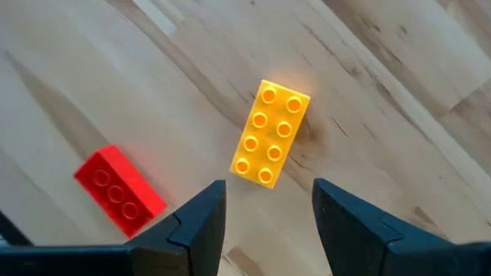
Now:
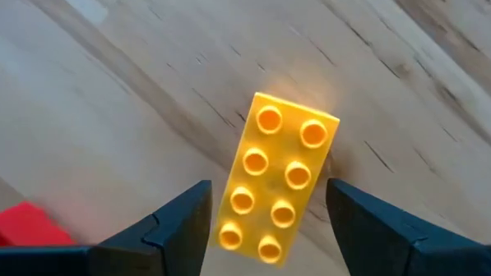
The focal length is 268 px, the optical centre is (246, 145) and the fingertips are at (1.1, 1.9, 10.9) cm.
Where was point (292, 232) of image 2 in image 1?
[279, 165]
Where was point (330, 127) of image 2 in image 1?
[303, 101]
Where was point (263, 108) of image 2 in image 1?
[266, 89]
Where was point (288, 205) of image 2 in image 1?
[278, 147]
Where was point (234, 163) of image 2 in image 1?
[247, 120]
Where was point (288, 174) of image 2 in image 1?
[279, 128]
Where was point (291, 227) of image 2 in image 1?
[279, 161]
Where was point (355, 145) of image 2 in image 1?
[325, 119]
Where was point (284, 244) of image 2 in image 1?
[274, 172]
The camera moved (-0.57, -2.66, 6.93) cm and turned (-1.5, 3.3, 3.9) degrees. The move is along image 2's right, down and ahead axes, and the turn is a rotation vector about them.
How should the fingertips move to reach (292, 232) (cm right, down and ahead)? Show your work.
Match in image 1: (279, 165)
Lens distortion: small
With the camera's turn undone = (279, 165) rotated by (1.5, -3.3, -3.9) degrees = (264, 156)
Parallax in y = 156 − 232 = -76 px
Pixels from centre = 156 − 145 = 11 px
Depth = (focal length × move down − pixels from centre × move ahead) ÷ parallax = (268 × (-2.66) − 11 × 6.93) ÷ (-76) = (-712.88 − 76.23) ÷ (-76) = -789.11 ÷ (-76) = 10.4 cm
Right of the camera = (x − centre x) × depth ÷ focal length = (292 − 246) × 10.4 ÷ 268 = 1.8 cm
Down from the camera = (y − centre y) × depth ÷ focal length = (232 − 145) × 10.4 ÷ 268 = 3.4 cm
Offset = (right, down, depth) − fingertips = (1.8, 3.4, 10.4) − (1.1, 1.9, 10.9) = (0.7, 1.5, -0.5) cm
Would closing now pinch that exact spot? maybe
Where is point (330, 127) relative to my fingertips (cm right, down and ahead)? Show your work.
Match in image 1: (303, 101)
Lens distortion: small
With the camera's turn undone = (303, 101) rotated by (1.5, -3.3, -3.9) degrees = (284, 91)
Parallax in x = 284 − 330 = -46 px
Pixels from centre = 284 − 246 = 38 px
Depth = (focal length × move right − pixels from centre × move ahead) ÷ parallax = (268 × (-0.57) − 38 × 6.93) ÷ (-46) = (-152.76 − 263.34) ÷ (-46) = -416.1 ÷ (-46) = 9.0 cm
Right of the camera = (x − centre x) × depth ÷ focal length = (330 − 246) × 9.0 ÷ 268 = 2.8 cm
Down from the camera = (y − centre y) × depth ÷ focal length = (127 − 145) × 9.0 ÷ 268 = -0.6 cm
Offset = (right, down, depth) − fingertips = (2.8, -0.6, 9.0) − (1.1, 1.9, 10.9) = (1.7, -2.5, -1.9) cm
Would closing now pinch that exact spot? no
